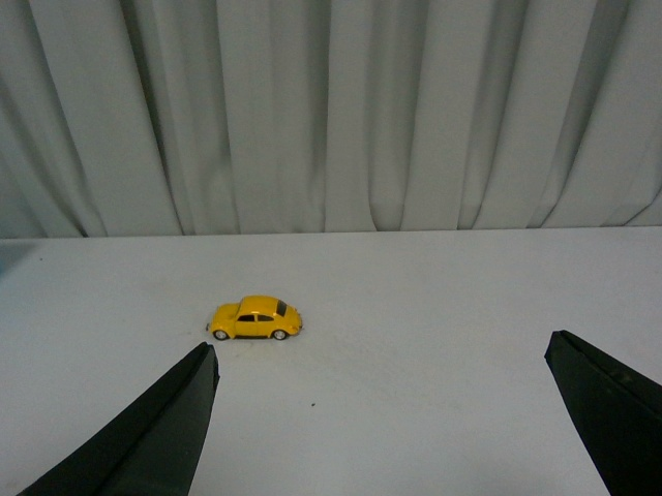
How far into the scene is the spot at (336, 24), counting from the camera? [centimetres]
48.7 centimetres
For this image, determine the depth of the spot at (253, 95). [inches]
21.0 inches
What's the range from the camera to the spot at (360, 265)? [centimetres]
63.3 centimetres
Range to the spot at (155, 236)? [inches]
25.9 inches
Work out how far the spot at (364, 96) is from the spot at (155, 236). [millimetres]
389 millimetres
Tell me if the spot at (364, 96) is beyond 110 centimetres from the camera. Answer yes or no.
no
